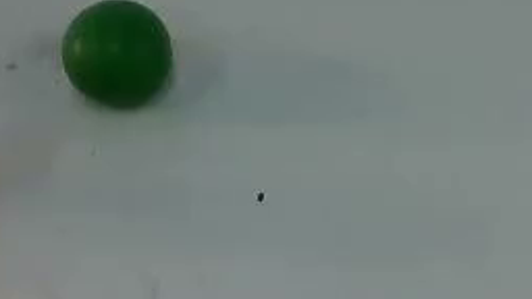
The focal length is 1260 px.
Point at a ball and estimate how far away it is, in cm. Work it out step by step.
Pixel: (117, 55)
Edge pixels: (61, 53), (171, 53)
Size in the image = 171 − 61 = 110 px
Physical size ≈ 4.4 cm
Depth = focal length × physical size / size in the image = 1260 × 4.4 / 110 = 50.4 cm
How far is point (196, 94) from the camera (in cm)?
53.9
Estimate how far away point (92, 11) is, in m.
0.520
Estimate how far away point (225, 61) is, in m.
0.552
